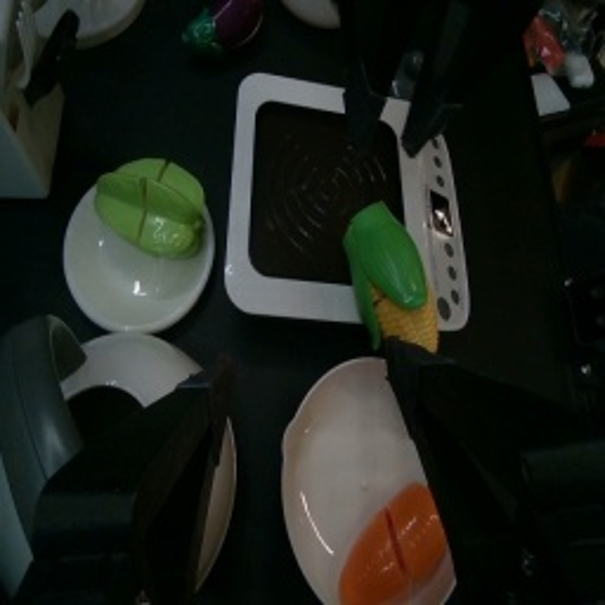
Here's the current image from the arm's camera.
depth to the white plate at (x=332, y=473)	24.6cm
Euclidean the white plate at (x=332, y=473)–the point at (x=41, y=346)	17.6cm
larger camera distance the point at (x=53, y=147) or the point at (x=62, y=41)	the point at (x=53, y=147)
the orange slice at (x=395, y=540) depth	21.5cm
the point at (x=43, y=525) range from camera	6.8cm
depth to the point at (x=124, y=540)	6.8cm
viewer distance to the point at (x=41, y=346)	13.4cm
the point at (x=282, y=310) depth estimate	24.2cm
